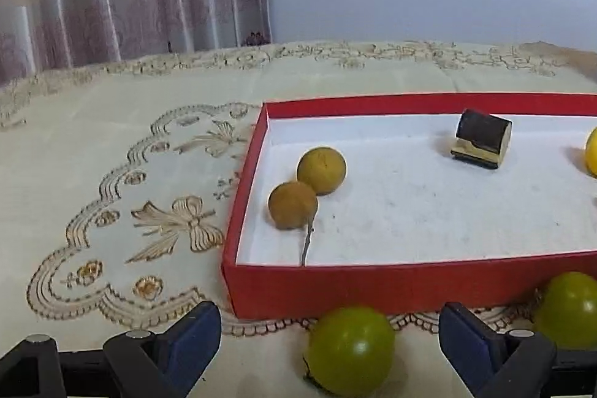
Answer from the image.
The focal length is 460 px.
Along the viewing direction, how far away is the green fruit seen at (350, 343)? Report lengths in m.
0.159 metres
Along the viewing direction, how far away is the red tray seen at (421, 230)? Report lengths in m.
0.254 metres
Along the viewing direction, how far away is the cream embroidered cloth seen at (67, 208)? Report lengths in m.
0.291 metres
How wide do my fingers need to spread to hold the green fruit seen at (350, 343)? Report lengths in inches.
1.2 inches
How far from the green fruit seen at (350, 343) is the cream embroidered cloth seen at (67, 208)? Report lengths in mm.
241 millimetres
